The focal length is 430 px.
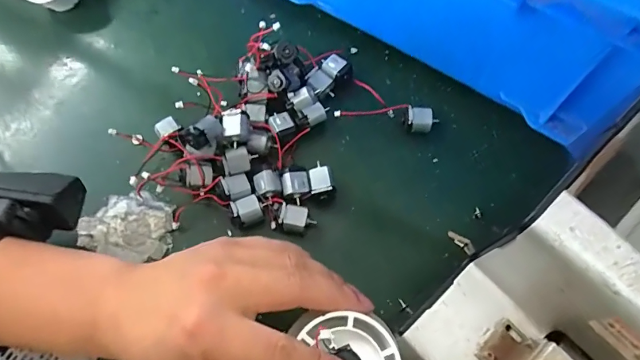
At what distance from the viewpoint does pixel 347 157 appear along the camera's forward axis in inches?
13.11

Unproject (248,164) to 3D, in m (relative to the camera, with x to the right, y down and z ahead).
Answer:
(-0.052, -0.011, 0.311)

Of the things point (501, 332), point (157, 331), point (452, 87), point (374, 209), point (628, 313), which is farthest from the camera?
point (452, 87)

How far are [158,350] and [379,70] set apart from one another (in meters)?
0.270

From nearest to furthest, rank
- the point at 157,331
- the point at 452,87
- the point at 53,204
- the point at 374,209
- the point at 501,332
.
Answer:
the point at 157,331 → the point at 501,332 → the point at 53,204 → the point at 374,209 → the point at 452,87

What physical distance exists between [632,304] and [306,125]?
229mm

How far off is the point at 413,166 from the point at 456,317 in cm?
14.2

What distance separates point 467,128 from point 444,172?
0.147 ft

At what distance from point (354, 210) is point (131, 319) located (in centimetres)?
17.1

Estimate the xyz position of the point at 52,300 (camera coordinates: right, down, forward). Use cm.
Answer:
(-13.2, 6.0, 21.0)

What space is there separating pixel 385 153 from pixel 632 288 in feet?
0.656

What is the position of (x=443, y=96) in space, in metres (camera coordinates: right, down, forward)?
(0.104, -0.070, 0.357)

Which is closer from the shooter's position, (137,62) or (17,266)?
(17,266)

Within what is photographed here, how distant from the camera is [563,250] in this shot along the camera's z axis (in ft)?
0.540

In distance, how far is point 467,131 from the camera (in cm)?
34.4

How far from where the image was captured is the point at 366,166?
331mm

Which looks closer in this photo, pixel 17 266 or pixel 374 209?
pixel 17 266

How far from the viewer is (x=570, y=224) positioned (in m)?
0.165

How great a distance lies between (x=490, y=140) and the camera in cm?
34.1

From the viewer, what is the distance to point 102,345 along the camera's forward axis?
209 millimetres

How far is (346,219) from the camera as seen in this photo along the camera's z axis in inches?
12.58

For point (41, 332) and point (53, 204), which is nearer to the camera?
point (41, 332)

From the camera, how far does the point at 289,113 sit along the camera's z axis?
1.094ft
